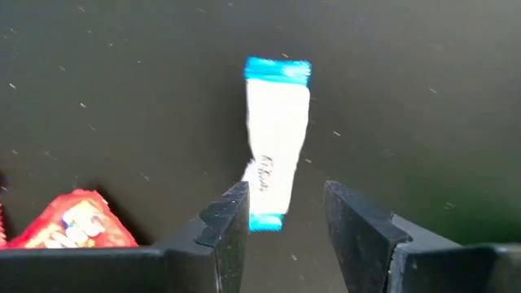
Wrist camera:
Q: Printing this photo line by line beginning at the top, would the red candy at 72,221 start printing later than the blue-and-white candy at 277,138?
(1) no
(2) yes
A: 2
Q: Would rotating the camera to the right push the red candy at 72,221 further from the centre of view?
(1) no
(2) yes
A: 2
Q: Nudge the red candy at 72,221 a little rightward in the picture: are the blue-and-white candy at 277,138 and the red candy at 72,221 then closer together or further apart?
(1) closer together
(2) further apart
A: 1
